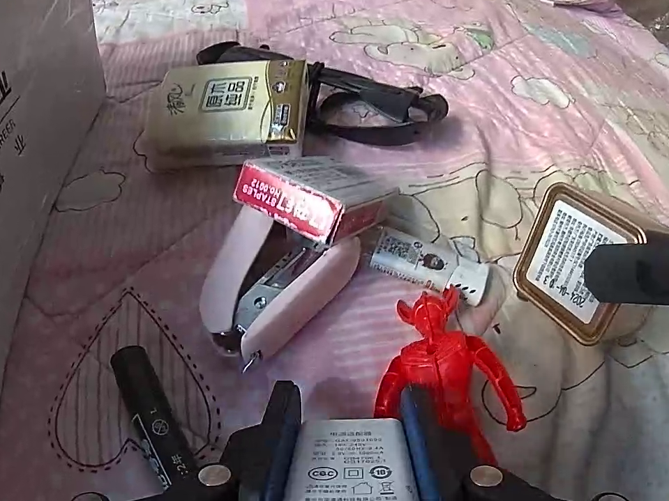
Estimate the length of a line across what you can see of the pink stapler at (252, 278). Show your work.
Actual size: about 4.0 cm
Endpoints: (215, 259), (318, 311)
Size in pixels = sqrt((318 - 215)^2 + (311 - 259)^2) = 115 px
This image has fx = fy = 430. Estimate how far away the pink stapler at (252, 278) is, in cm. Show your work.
Depth = focal length * actual size / size in pixels = 430 * 4.0 / 115 = 15.0 cm
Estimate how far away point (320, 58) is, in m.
0.27
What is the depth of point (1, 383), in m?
0.12
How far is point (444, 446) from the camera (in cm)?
8.8
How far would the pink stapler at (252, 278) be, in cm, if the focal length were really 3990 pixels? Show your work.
Depth = focal length * actual size / size in pixels = 3990 * 4.0 / 115 = 138.8 cm
